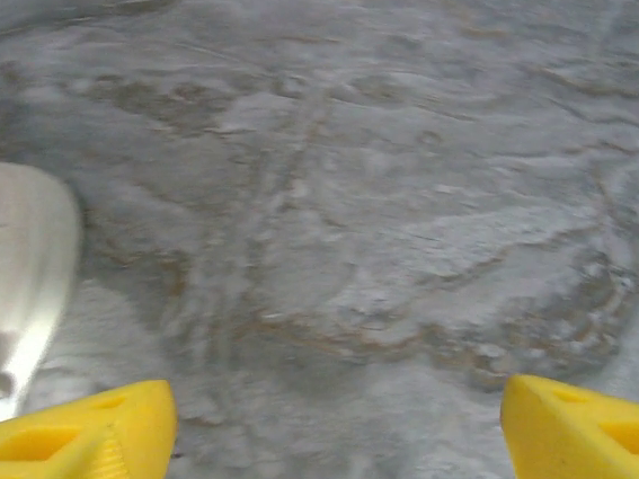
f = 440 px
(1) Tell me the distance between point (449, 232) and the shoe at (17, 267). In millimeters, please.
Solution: 241 millimeters
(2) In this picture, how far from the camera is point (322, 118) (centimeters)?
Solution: 29.4 centimeters
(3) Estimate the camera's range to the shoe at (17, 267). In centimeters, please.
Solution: 24.3 centimeters
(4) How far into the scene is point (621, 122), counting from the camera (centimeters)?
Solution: 25.7 centimeters
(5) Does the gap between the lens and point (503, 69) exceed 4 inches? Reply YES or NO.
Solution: YES
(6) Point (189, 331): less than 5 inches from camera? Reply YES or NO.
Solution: NO
